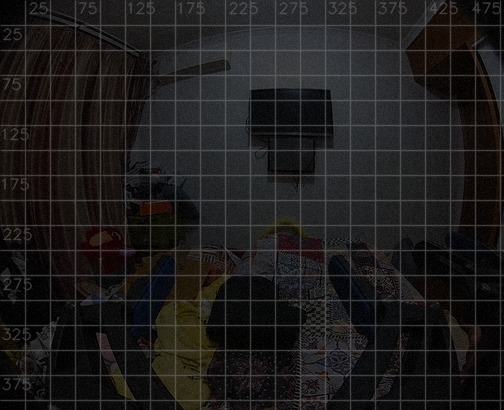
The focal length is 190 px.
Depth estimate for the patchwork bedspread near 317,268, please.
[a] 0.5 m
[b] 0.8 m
b
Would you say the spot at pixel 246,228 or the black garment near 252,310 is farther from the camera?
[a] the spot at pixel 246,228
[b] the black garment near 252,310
a
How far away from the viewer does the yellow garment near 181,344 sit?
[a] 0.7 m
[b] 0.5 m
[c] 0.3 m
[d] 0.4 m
d
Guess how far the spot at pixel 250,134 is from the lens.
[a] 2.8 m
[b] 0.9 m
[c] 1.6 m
c
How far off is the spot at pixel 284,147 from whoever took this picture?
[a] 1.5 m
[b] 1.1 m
a
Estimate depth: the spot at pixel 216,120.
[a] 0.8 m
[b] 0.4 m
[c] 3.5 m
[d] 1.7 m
d
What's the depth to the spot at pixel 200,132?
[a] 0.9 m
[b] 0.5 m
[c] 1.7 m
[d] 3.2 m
c
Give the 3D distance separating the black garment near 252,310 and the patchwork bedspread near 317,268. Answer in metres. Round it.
0.5 m
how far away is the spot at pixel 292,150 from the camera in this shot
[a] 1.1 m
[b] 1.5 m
b
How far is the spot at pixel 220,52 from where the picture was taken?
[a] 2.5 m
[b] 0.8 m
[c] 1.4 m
c
